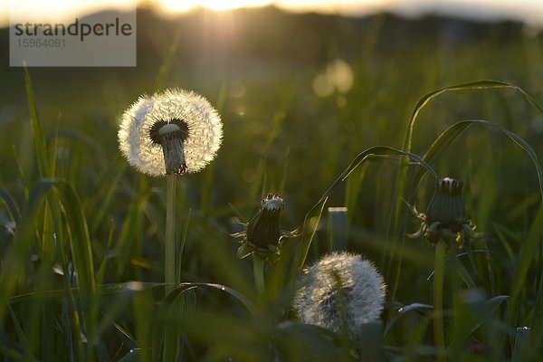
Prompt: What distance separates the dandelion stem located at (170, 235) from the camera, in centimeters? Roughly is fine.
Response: 46 centimeters

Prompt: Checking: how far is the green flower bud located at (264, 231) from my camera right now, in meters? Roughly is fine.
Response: 0.46 meters

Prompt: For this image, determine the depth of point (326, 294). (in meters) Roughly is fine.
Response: 0.46 meters

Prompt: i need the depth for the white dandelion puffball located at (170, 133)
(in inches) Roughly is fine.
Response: 19 inches

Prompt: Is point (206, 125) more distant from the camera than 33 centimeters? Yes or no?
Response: yes

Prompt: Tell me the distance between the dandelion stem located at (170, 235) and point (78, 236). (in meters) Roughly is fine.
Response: 0.05 meters

